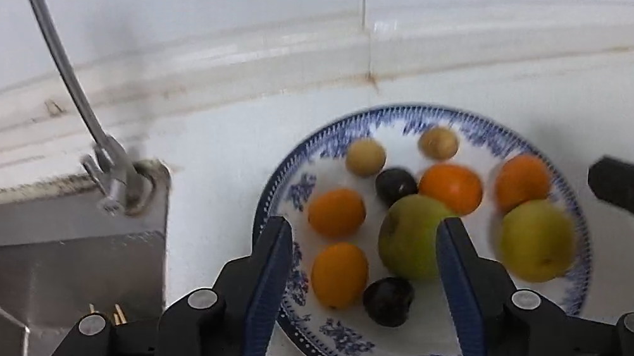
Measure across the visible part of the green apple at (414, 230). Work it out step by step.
Real span ≈ 4.6 cm
Edge pixels: (402, 277), (424, 196)
Span in the image = √((424 - 402)² + (277 - 196)²) = 84 px
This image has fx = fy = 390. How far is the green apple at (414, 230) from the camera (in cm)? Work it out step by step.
Distance = focal length × real span / span in the image = 390 × 4.6 / 84 = 21.4 cm
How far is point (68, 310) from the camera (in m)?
0.201
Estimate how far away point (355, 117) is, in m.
0.303
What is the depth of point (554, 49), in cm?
39.7
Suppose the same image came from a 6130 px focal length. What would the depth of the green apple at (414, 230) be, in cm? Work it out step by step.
Distance = focal length × real span / span in the image = 6130 × 4.6 / 84 = 335.7 cm
